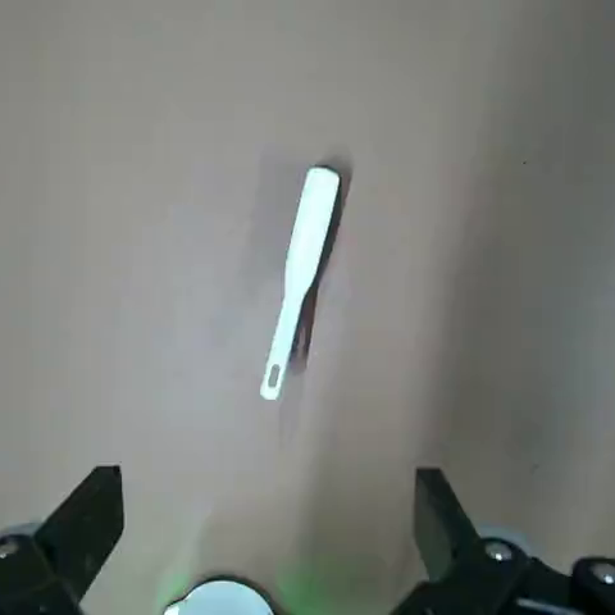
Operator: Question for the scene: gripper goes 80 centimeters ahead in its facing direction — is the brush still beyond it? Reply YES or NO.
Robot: NO.
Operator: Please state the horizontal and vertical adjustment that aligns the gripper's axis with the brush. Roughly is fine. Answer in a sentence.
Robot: Correction is 0 centimeters right and 4 centimeters up.
